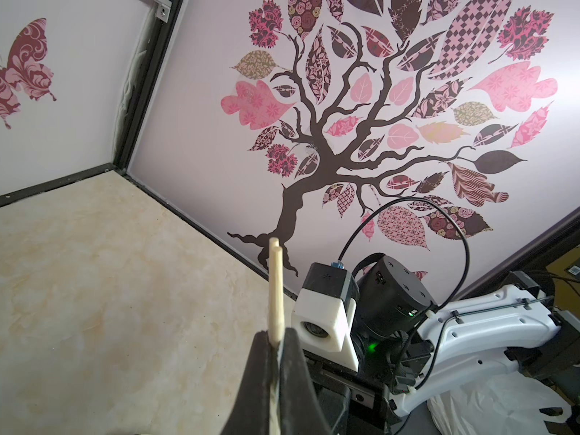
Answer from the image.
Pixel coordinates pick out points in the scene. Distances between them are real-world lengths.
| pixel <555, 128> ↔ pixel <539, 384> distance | 57 cm |
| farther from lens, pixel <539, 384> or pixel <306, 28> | Pixel <539, 384> |
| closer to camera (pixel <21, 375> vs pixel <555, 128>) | Pixel <21, 375> |
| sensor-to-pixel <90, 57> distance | 46 cm |
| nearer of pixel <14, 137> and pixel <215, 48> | Pixel <14, 137> |
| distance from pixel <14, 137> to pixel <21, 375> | 39 cm |
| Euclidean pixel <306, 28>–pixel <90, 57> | 47 cm |
